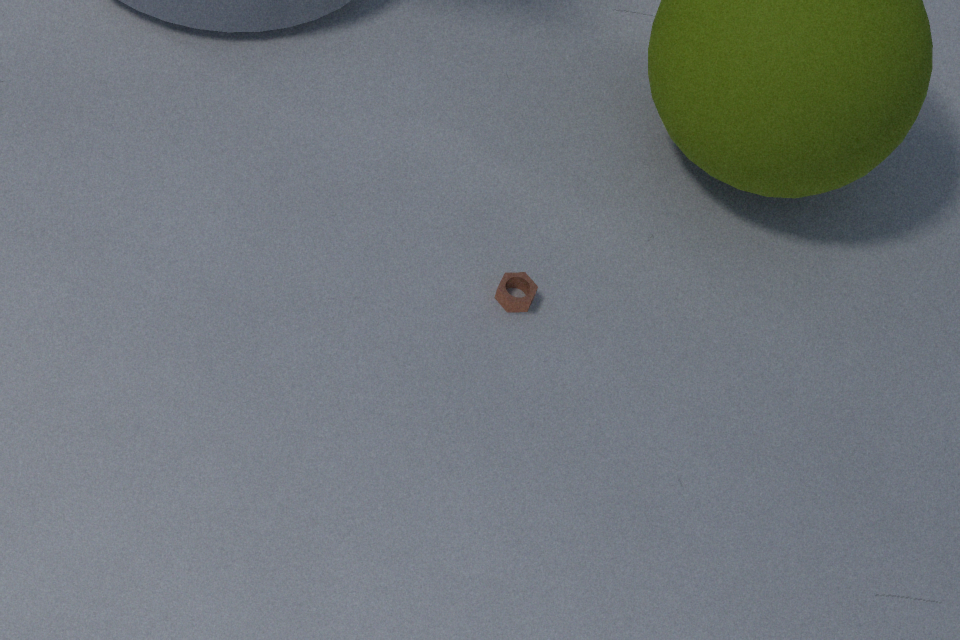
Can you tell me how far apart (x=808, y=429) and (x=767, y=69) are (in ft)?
0.309

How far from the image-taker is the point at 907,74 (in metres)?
0.390

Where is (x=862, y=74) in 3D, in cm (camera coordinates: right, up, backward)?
(9.8, 6.3, -38.3)

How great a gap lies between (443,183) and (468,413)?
74 mm

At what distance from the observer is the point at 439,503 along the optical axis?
0.363 metres

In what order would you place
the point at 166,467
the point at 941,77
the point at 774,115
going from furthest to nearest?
the point at 941,77
the point at 774,115
the point at 166,467

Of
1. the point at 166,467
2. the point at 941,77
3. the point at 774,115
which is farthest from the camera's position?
the point at 941,77

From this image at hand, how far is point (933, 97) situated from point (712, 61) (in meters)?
0.116

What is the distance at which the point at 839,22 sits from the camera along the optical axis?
0.381m

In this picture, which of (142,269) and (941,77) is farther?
(941,77)

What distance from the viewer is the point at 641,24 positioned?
1.533ft

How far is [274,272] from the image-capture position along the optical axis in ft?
1.288

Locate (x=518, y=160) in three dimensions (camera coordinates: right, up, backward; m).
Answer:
(0.011, 0.046, -0.428)

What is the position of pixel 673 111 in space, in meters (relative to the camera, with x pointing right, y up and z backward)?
(0.053, 0.057, -0.406)

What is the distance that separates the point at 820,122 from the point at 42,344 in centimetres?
20.4

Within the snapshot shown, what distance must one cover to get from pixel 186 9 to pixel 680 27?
0.457ft

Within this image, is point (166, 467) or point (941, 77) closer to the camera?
point (166, 467)

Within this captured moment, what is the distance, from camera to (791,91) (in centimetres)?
38.2

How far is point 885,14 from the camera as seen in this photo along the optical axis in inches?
15.20

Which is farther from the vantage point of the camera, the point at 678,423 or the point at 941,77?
the point at 941,77

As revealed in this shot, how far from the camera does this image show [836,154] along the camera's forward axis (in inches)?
15.48

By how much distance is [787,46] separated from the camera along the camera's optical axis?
381 millimetres

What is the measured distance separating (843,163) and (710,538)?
0.351 ft
